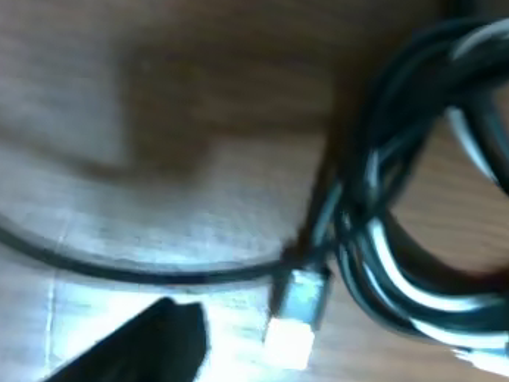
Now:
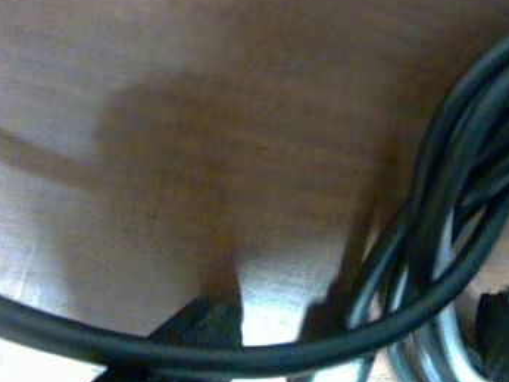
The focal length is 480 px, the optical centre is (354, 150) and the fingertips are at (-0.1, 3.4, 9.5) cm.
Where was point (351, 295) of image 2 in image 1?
[313, 225]
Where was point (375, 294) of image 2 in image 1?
[332, 226]
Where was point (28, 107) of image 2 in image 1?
[52, 100]
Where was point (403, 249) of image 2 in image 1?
[349, 189]
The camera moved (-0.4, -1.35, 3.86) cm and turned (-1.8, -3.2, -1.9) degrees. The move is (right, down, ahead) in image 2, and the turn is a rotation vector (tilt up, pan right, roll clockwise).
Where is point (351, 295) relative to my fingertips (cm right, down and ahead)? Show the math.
Match in image 1: (313, 225)
Lens distortion: small
With the camera's turn undone = (313, 225) rotated by (1.8, 3.2, 1.9) degrees = (338, 208)
Parallax in y = 208 - 295 = -87 px
Pixels from centre = 208 - 150 = 58 px
Depth = (focal length · move down - pixels from centre · move ahead) / parallax = (480 · (-1.35) - 58 · 3.86) / (-87) = (-648 - 223.88) / (-87) = -871.88 / (-87) = 10.0 cm
Right of the camera = (x - centre x) · depth / focal length = (351 - 354) · 10.0 / 480 = -0.1 cm
Down from the camera = (y - centre y) · depth / focal length = (295 - 150) · 10.0 / 480 = 3.0 cm
From the fingertips = (right, down, depth) - fingertips = (-0.1, 3.0, 10.0) - (-0.1, 3.4, 9.5) = (0.0, -0.4, 0.5) cm
Between the fingers? maybe
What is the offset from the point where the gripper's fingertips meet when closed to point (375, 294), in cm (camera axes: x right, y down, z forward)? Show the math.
Match in image 1: (332, 226)
Lens distortion: small
With the camera's turn undone = (332, 226) rotated by (1.8, 3.2, 1.9) degrees = (357, 210)
Parallax in y = 210 - 294 = -84 px
Pixels from centre = 210 - 150 = 60 px
Depth = (focal length · move down - pixels from centre · move ahead) / parallax = (480 · (-1.35) - 60 · 3.86) / (-84) = (-648 - 231.6) / (-84) = -879.6 / (-84) = 10.5 cm
Right of the camera = (x - centre x) · depth / focal length = (375 - 354) · 10.5 / 480 = 0.5 cm
Down from the camera = (y - centre y) · depth / focal length = (294 - 150) · 10.5 / 480 = 3.1 cm
From the fingertips = (right, down, depth) - fingertips = (0.5, 3.1, 10.5) - (-0.1, 3.4, 9.5) = (0.6, -0.3, 1.0) cm
Between the fingers? maybe
